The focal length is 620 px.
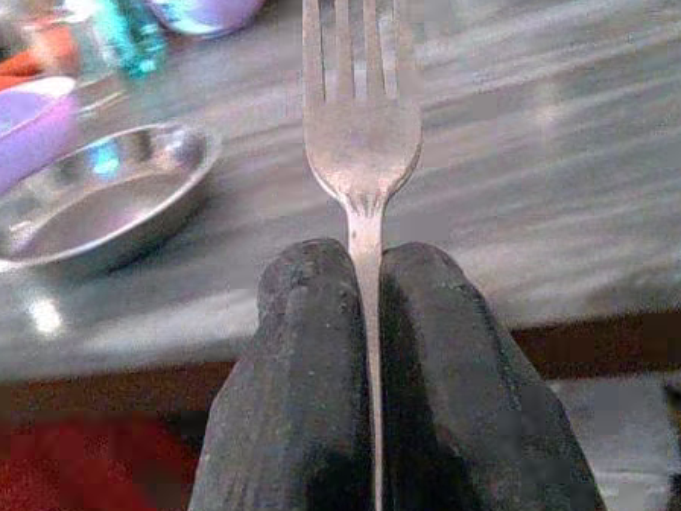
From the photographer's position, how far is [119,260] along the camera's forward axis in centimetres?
31.7

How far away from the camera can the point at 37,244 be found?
358 mm

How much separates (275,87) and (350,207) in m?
0.408

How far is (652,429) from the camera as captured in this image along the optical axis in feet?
2.232

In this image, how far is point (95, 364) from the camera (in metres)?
0.280

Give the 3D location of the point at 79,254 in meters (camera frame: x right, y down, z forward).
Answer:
(-0.128, 0.000, 0.294)

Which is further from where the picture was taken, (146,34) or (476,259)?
(146,34)

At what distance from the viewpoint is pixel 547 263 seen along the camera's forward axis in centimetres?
24.1

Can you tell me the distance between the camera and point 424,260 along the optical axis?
90 millimetres

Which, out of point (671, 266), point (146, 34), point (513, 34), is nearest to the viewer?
point (671, 266)

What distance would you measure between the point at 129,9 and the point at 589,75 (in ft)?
1.520

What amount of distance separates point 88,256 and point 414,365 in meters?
0.265

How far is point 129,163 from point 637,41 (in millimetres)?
328

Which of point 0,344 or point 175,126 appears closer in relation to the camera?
point 0,344

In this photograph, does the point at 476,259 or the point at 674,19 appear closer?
the point at 476,259

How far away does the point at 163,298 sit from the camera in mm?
291

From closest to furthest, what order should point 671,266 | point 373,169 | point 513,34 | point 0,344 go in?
point 373,169, point 671,266, point 0,344, point 513,34

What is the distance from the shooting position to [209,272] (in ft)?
0.974

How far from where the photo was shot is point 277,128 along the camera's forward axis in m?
0.415

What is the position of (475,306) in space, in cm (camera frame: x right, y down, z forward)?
(1.6, 0.6, 7.6)

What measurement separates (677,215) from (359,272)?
19.3 centimetres

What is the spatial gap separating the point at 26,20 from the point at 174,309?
38.4cm

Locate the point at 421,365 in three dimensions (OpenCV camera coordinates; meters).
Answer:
(0.009, 0.012, 0.068)
